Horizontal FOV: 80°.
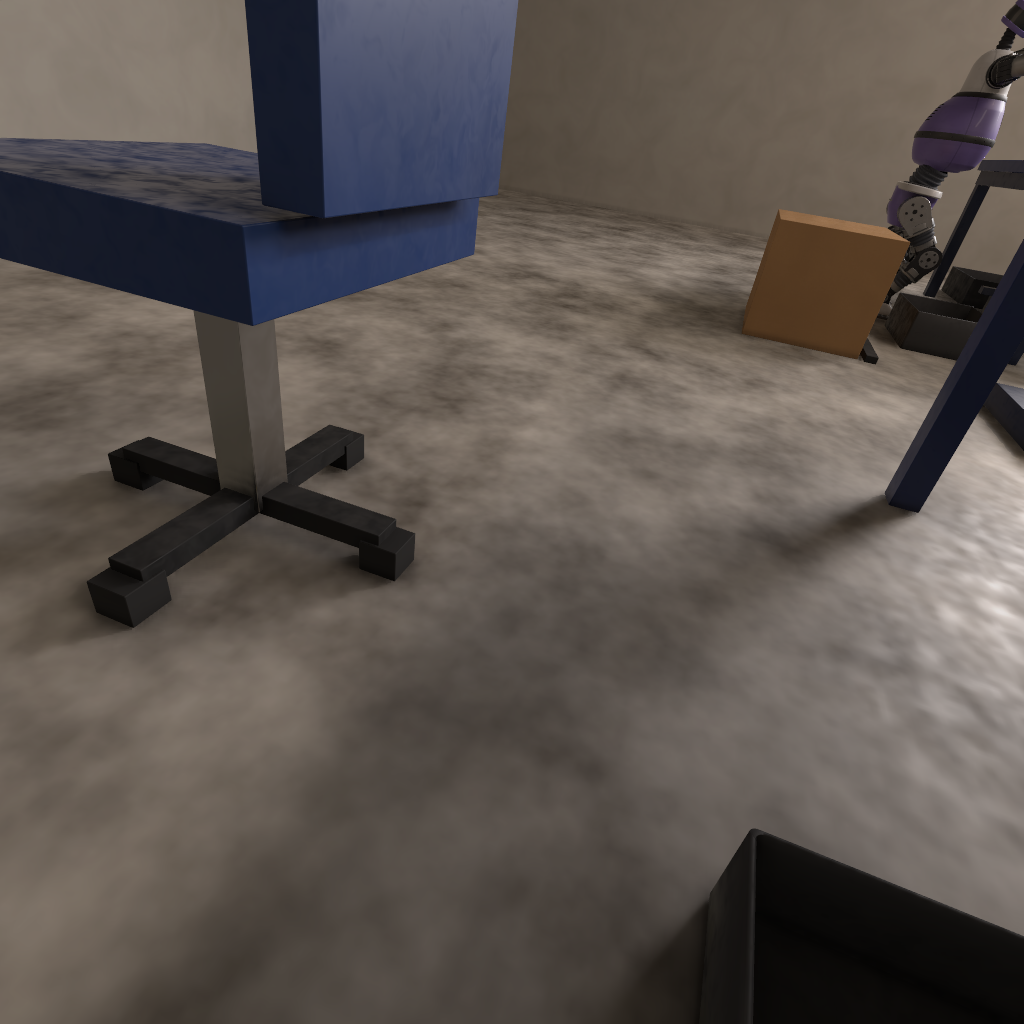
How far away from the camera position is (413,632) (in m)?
0.933

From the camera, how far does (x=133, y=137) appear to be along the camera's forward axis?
10.890 feet

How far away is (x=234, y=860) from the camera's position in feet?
2.062

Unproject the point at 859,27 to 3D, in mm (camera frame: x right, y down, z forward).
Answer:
(3000, -4183, 5210)

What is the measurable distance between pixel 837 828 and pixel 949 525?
40.62 inches

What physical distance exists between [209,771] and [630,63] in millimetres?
7141

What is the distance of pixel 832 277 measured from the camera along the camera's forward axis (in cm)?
253.0

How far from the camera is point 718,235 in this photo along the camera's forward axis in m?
5.848

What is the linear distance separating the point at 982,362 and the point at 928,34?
5856 mm

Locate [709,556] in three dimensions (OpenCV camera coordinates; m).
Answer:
(0.397, 0.090, 1.214)

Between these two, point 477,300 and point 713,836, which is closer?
point 713,836

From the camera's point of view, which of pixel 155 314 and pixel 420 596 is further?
pixel 155 314

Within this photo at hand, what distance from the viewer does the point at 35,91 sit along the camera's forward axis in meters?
2.825

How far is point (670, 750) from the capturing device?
0.814 m

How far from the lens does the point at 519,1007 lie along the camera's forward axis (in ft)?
1.825

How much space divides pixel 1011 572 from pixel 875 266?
5.438 ft

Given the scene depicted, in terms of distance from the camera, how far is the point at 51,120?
9.587 ft

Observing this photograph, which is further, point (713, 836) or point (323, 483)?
point (323, 483)

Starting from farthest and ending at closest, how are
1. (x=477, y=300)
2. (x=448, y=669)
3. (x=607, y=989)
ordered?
(x=477, y=300), (x=448, y=669), (x=607, y=989)

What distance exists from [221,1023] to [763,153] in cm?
715.1

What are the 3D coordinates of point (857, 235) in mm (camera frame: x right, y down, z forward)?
(1393, -1114, 2432)

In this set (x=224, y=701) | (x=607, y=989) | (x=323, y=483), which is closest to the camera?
(x=607, y=989)

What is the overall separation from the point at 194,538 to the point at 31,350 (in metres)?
1.135
